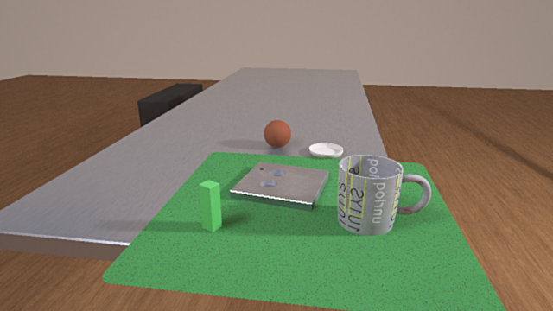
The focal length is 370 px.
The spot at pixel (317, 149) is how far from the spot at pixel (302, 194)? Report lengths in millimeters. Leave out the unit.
221
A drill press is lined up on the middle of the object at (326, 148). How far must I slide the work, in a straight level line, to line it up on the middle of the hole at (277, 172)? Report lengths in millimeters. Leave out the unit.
155
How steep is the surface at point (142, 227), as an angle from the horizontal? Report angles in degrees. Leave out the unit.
1
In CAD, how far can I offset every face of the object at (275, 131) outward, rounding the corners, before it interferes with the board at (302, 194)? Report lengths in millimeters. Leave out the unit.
90
